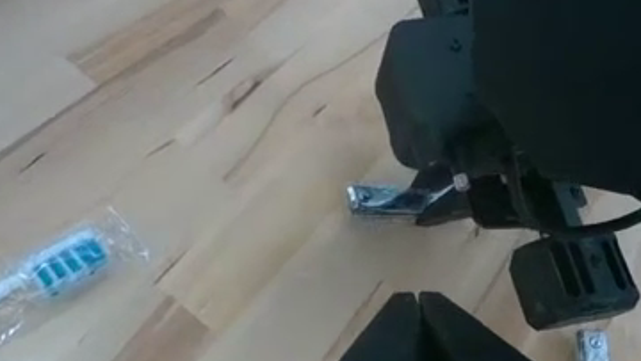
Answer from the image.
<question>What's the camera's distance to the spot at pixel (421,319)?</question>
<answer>9cm</answer>
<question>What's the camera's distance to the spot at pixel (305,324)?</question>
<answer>28cm</answer>
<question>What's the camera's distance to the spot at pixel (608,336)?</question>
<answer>33cm</answer>
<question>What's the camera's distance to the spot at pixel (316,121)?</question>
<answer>34cm</answer>
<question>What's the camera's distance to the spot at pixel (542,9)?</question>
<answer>13cm</answer>
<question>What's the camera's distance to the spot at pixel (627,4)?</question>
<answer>12cm</answer>
